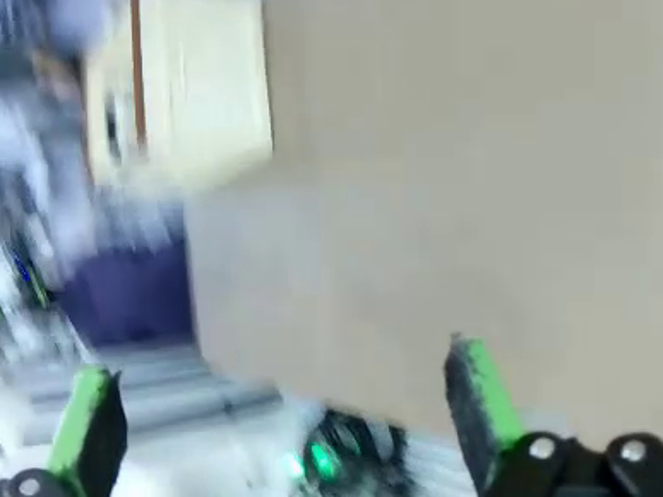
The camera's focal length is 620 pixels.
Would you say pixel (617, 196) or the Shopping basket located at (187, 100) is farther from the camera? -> the Shopping basket located at (187, 100)
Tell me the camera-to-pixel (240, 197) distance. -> 101.7 centimetres
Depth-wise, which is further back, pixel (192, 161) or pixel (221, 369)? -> pixel (221, 369)
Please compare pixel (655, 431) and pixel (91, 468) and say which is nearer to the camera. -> pixel (91, 468)
